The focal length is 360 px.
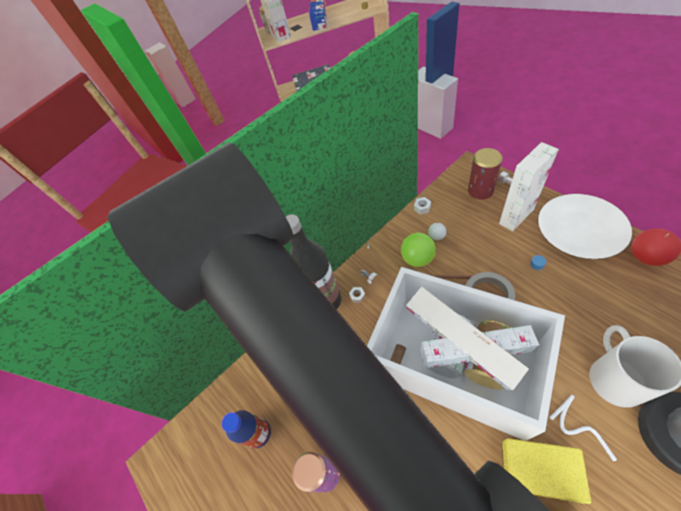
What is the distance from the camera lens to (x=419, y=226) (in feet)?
3.07

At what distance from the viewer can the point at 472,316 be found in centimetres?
75.5

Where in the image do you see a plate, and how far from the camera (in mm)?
(585,226), 846 mm

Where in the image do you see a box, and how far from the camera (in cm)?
(467, 339), 62.4 cm

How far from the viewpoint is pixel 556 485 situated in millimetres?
563

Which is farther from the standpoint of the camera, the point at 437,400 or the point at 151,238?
the point at 437,400

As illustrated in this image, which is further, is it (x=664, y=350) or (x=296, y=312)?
(x=664, y=350)

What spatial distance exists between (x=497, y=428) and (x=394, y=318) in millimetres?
274

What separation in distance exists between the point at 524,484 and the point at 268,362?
53.6cm

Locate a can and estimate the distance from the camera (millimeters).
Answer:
(484, 173), 866 millimeters

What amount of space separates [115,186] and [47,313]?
3.551 ft

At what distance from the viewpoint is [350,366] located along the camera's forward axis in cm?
27.2

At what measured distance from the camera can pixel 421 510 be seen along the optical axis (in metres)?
0.25

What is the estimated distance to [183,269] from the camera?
0.28m

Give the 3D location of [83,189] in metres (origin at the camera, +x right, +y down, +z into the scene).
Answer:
(-1.691, -0.435, 2.361)

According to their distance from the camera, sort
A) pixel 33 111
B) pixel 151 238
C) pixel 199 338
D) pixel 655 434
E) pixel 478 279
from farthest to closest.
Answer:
1. pixel 33 111
2. pixel 199 338
3. pixel 478 279
4. pixel 655 434
5. pixel 151 238

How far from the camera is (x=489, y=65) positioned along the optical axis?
2.34 meters

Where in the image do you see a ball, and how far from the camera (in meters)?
[437,231], 0.869 meters

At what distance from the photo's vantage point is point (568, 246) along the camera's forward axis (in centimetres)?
81.8

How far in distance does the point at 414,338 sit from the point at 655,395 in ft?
1.30

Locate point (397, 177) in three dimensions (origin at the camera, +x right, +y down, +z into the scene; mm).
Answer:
(199, -270, 1244)
